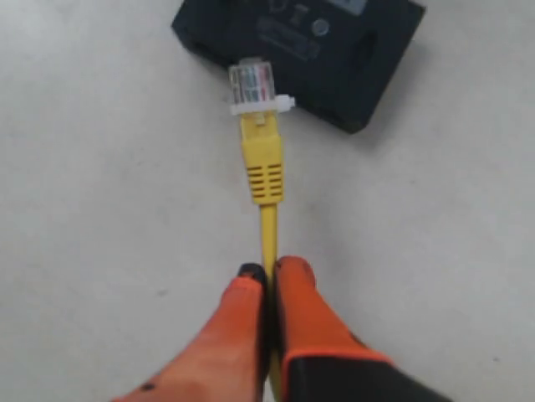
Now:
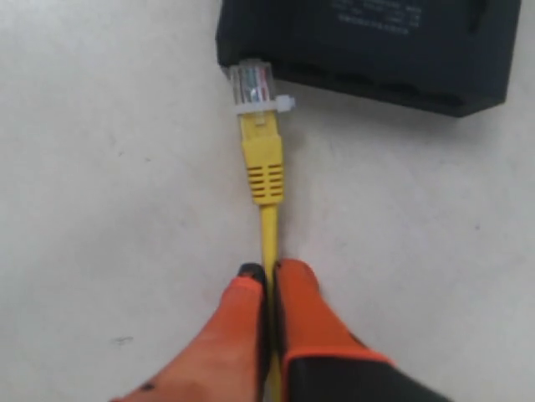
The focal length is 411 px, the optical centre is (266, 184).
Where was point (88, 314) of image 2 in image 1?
[134, 279]
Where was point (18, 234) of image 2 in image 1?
[77, 229]
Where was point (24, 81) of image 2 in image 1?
[64, 119]
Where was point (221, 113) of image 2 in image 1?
[208, 122]
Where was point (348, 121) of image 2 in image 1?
[305, 114]
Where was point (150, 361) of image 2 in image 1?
[181, 307]
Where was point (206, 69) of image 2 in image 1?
[193, 91]
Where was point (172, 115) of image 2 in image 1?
[173, 129]
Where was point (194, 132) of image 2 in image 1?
[190, 139]
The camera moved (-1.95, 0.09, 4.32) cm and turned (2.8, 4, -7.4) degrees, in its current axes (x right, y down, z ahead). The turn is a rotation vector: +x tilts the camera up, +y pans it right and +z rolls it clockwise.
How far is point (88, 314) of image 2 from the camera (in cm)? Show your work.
Match in image 1: (134, 279)
Lens distortion: small
Without the rotation = (134, 279) rotated by (-2.8, -4, 7.4) degrees = (87, 283)
Parallax in y = 283 - 314 = -31 px
Pixels from centre = 283 - 184 = 99 px
Depth = (focal length · move down - pixels from centre · move ahead) / parallax = (411 · 0.09 - 99 · 4.32) / (-31) = (36.99 - 427.68) / (-31) = -390.69 / (-31) = 12.6 cm
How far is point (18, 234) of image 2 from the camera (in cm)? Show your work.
Match in image 1: (77, 229)
Lens distortion: small
Without the rotation = (77, 229) rotated by (-2.8, -4, 7.4) degrees = (34, 224)
Parallax in x = 34 - 18 = 16 px
Pixels from centre = 34 - 266 = -232 px
Depth = (focal length · move right - pixels from centre · move ahead) / parallax = (411 · (-1.95) - (-232) · 4.32) / 16 = (-801.45 - (-1002.24)) / 16 = 200.79 / 16 = 12.5 cm
